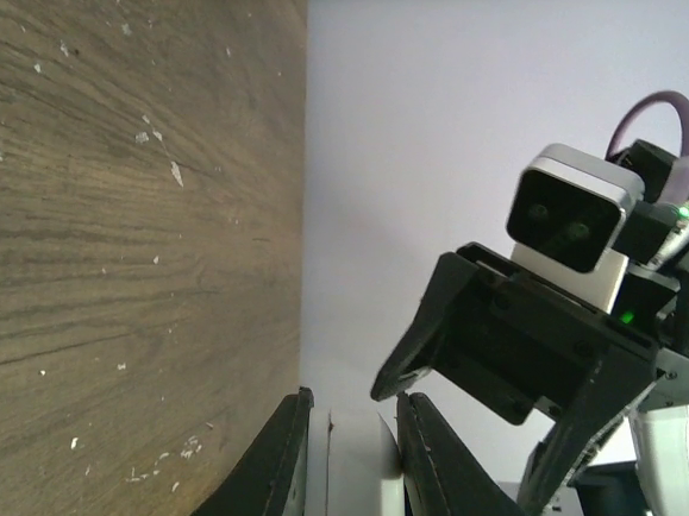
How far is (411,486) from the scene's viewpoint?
0.058 metres

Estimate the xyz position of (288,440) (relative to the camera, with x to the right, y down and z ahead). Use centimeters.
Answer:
(-0.9, 2.9, 7.5)

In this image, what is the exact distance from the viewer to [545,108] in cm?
76.6

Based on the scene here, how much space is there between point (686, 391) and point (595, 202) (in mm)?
178

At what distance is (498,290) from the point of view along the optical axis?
8.70 inches

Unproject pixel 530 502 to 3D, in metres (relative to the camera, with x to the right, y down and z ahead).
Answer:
(0.061, 0.080, 0.151)

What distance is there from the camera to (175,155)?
0.360 meters

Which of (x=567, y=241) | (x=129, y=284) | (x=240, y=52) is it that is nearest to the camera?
(x=567, y=241)

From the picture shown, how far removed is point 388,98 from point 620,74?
38.5 cm

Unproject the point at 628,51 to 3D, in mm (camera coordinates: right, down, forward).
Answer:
(471, -342, 749)

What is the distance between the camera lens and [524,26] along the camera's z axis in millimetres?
771

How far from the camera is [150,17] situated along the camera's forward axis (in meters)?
0.321

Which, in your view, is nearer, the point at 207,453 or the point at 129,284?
the point at 129,284

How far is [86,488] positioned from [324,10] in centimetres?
79.9

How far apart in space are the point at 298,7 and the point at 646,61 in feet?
1.884

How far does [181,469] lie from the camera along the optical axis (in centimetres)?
37.8

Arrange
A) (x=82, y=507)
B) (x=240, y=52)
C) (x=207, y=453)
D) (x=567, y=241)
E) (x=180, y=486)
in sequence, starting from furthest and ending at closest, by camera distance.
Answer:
(x=240, y=52) → (x=207, y=453) → (x=180, y=486) → (x=82, y=507) → (x=567, y=241)

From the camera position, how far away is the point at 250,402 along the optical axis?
1.757 feet

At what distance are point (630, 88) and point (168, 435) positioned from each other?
83.2 cm

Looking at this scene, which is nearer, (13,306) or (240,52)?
(13,306)

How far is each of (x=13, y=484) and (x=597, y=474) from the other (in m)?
0.481

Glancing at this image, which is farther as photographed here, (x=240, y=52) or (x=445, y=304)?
(x=240, y=52)

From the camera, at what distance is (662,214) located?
0.577ft
